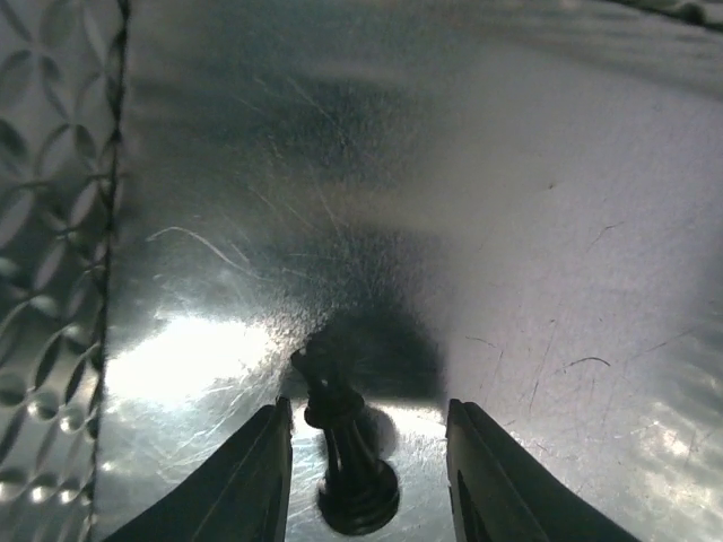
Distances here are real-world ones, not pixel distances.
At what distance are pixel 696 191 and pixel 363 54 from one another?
0.08 meters

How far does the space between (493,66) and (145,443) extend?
11.4cm

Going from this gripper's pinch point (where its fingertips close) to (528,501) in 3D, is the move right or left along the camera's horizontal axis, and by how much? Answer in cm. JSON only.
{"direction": "right", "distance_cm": 1.9}

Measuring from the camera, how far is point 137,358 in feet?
0.32

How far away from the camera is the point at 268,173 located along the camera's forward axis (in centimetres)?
8.9

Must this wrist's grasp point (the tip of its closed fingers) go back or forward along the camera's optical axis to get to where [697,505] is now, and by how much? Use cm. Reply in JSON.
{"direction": "forward", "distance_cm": 2.4}

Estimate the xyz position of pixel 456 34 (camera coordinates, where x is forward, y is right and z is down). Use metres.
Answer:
(0.084, 0.019, -0.046)

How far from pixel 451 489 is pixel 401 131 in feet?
0.28

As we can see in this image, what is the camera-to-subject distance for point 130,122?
85 mm

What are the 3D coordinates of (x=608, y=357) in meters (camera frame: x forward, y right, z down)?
(0.106, 0.061, 0.020)

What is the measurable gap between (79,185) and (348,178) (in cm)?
4.8

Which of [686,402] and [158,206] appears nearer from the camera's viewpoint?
[158,206]

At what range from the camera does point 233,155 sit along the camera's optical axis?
88 mm

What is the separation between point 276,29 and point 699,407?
0.13m

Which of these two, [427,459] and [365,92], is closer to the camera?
[365,92]

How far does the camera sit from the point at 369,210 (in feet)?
0.30

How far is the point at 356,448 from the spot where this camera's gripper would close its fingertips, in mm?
7

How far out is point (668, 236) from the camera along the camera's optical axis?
98 mm

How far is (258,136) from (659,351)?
0.345 ft

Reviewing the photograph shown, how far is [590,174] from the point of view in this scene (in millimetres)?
93

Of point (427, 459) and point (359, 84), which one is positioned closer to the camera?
point (359, 84)

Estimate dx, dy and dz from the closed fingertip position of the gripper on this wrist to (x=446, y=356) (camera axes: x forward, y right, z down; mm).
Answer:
(8, 18, -14)

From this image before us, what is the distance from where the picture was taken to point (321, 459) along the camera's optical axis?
10.8cm

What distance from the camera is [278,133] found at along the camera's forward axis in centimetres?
8.7

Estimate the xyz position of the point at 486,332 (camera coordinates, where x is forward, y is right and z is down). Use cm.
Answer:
(10.2, 3.0, 1.4)
